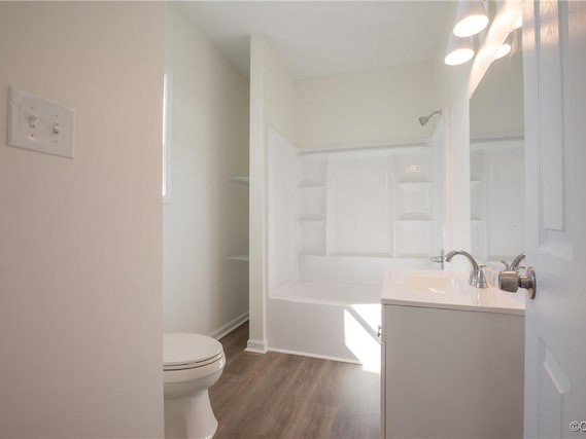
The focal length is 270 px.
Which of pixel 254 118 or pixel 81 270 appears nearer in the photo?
pixel 81 270

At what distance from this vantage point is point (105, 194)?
0.71 meters

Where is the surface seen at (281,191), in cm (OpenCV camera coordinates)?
(-11, -30, 285)

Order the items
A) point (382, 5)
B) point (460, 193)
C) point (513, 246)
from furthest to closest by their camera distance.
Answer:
1. point (382, 5)
2. point (460, 193)
3. point (513, 246)

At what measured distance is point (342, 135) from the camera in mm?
3165

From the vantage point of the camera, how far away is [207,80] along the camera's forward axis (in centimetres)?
255

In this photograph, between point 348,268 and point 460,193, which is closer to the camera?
point 460,193

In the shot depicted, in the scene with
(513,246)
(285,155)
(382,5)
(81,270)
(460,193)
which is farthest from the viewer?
(285,155)

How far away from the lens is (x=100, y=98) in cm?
70

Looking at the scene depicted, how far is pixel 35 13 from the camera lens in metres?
0.58

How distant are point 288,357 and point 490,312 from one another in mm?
1711

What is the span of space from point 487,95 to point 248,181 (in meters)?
2.01

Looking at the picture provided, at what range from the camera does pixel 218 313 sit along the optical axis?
2638mm

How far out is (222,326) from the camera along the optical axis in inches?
106

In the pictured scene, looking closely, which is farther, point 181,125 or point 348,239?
point 348,239

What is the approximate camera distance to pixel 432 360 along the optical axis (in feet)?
3.23

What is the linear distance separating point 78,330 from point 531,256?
1.05 metres

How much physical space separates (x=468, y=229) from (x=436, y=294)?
28.5 inches

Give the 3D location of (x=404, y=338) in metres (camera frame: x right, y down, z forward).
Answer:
(0.44, 0.47, 1.02)

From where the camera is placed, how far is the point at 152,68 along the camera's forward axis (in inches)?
33.7

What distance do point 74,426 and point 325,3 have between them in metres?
2.73

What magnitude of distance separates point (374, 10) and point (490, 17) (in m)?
1.19

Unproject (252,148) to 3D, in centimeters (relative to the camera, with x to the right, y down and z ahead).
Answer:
(-35, -64, 241)
